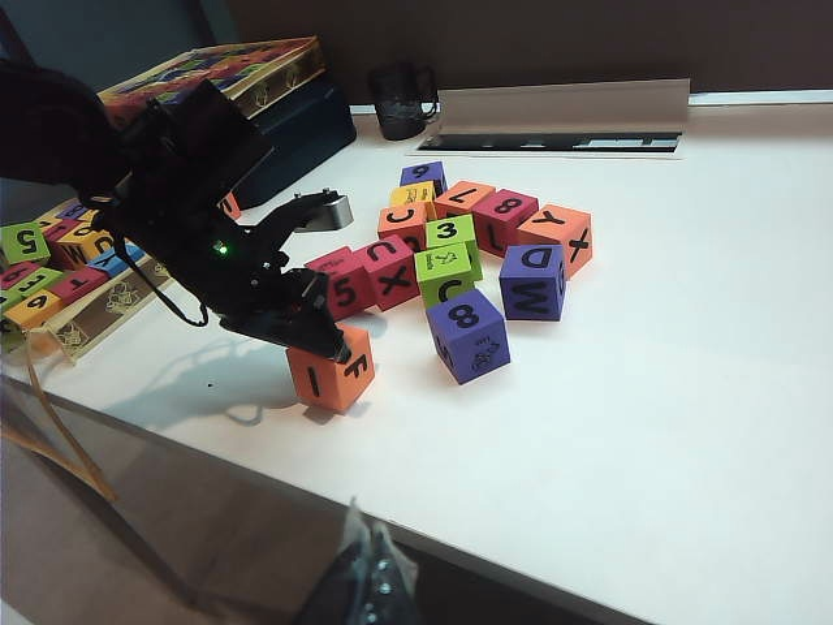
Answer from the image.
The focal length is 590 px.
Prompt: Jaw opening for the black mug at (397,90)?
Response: The black mug at (397,90): about 0.10 m.

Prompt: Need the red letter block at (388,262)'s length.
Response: Roughly 0.07 m at its longest.

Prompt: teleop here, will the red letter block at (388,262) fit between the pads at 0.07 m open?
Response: yep

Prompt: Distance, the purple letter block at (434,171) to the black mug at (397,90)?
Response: I get 0.27 m.

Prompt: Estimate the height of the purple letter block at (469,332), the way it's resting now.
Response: I'd say 0.05 m.

